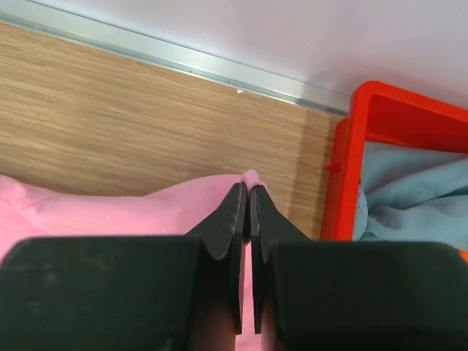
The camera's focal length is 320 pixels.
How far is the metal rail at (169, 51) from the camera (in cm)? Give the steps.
True size ≈ 2.8 cm
Opposite edges: (165, 67), (172, 43)
Size in pixels = √((172 − 165)² + (67 − 43)²) = 25 px
Depth = focal length × true size / size in pixels = 320 × 2.8 / 25 = 35.8 cm
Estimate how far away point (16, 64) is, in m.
0.298
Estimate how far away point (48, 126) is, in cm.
29.3
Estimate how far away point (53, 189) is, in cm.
28.3
